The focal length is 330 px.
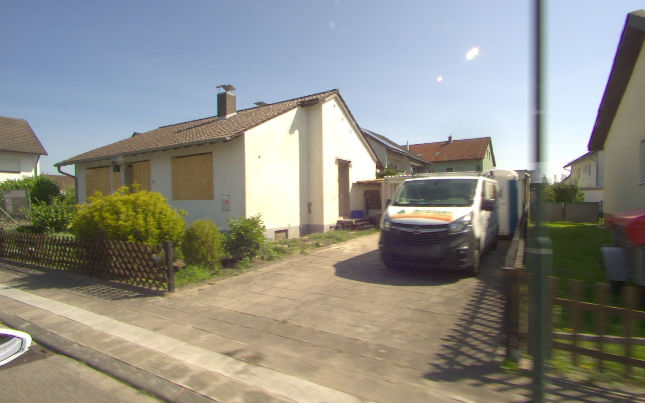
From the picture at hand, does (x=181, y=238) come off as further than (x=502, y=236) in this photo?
No

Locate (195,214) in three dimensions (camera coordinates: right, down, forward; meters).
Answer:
(-4.74, 0.24, 12.31)

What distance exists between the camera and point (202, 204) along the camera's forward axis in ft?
39.7

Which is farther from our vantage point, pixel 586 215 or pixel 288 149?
pixel 586 215

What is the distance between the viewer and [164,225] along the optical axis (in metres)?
6.83

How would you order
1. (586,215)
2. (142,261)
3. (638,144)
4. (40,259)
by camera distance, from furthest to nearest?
(586,215) → (638,144) → (40,259) → (142,261)

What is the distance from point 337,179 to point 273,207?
12.4 feet

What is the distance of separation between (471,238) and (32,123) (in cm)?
4915

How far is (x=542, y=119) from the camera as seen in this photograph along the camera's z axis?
2.33 m

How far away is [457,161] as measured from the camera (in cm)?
4725

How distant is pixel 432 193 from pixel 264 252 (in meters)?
4.50

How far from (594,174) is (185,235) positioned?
4754 cm

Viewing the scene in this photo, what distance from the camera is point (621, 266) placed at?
14.1 feet

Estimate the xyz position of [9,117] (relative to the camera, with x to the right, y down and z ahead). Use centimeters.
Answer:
(-3480, -967, 3665)

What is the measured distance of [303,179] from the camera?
13.8 metres

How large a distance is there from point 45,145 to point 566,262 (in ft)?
150

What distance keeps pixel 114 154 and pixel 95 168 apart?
198 inches

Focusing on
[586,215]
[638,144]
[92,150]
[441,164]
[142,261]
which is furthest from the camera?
[441,164]

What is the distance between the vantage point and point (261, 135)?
1155 cm

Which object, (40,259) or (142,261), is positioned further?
(40,259)

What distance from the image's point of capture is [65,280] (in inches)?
256

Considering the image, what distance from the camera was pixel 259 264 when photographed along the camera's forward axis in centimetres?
743

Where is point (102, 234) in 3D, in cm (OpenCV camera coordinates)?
(-460, 55, 688)
